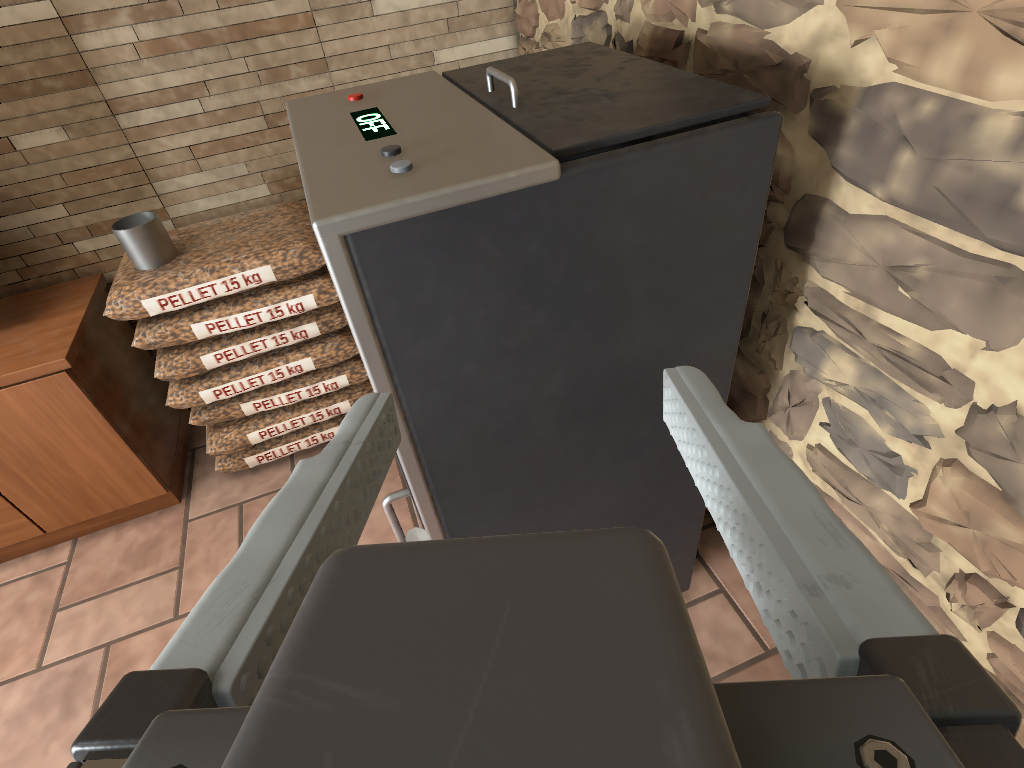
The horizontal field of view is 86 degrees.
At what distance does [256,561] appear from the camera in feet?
0.326

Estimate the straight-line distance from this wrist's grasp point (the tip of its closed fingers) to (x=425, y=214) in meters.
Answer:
0.426

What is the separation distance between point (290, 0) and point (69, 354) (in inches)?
42.51

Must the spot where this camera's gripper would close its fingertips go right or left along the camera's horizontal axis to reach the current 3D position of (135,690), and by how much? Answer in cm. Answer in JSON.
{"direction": "left", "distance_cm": 5.5}

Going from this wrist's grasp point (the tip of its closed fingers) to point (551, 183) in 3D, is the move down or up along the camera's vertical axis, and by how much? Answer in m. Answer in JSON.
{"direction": "up", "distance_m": 0.215}

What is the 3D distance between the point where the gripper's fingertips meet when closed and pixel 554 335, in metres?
0.537

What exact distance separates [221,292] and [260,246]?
0.157 m

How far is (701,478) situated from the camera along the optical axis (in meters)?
0.128

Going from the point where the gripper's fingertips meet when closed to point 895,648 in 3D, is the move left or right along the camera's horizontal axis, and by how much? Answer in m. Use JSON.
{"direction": "right", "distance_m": 0.043}

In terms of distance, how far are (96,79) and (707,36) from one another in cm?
150.3

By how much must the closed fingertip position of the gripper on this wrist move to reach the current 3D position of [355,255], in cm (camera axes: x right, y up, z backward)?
(-16.0, 13.4, -37.9)

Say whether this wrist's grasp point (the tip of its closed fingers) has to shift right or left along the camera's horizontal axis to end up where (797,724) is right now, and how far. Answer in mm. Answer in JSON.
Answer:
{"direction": "right", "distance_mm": 23}

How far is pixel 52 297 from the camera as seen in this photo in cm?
159.8

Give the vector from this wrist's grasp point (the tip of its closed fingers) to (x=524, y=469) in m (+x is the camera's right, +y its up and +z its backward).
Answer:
(0.014, -0.123, -0.669)

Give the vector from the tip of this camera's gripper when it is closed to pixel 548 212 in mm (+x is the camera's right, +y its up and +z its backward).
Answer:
(34, 191, -424)

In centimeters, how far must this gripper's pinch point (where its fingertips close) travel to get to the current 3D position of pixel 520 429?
61.6

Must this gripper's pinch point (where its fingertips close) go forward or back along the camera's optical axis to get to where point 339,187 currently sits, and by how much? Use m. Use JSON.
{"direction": "forward", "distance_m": 0.402}

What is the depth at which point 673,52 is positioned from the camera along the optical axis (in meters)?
1.035

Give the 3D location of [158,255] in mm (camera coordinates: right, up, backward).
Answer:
(-911, 331, -1422)

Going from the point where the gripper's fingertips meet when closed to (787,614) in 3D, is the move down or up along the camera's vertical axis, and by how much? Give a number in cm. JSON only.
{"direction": "down", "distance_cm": 2.9}
